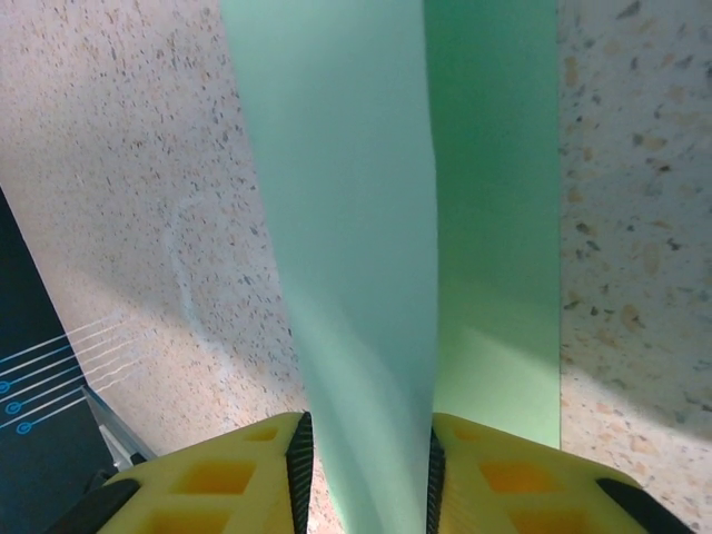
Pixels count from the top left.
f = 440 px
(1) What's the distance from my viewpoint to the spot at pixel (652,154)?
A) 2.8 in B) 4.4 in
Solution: A)
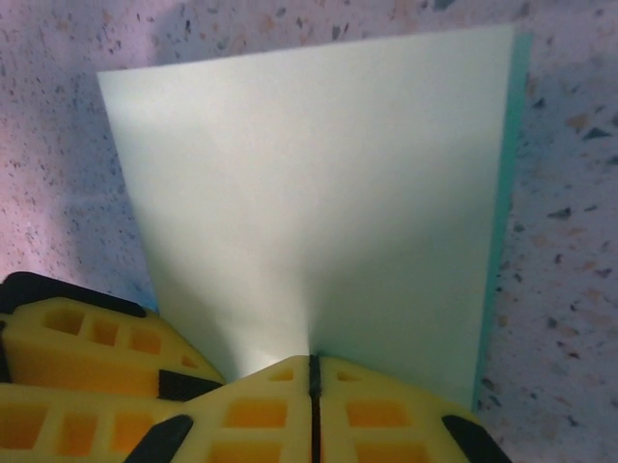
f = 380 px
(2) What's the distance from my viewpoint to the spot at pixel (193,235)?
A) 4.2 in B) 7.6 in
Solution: A)
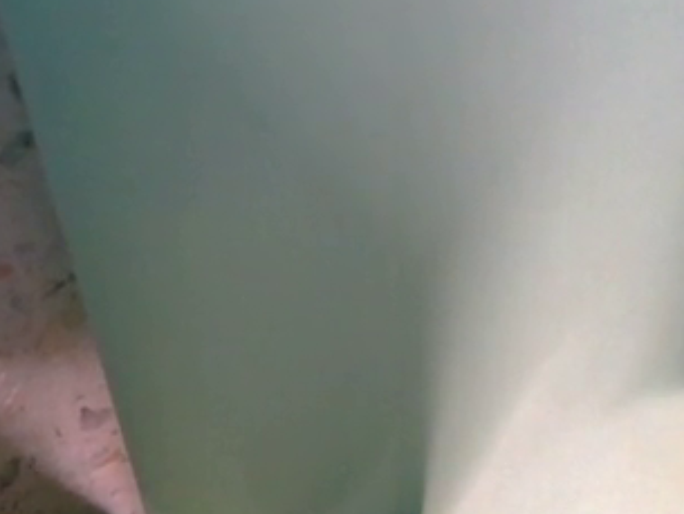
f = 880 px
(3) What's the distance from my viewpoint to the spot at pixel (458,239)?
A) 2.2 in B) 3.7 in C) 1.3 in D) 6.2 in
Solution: B)
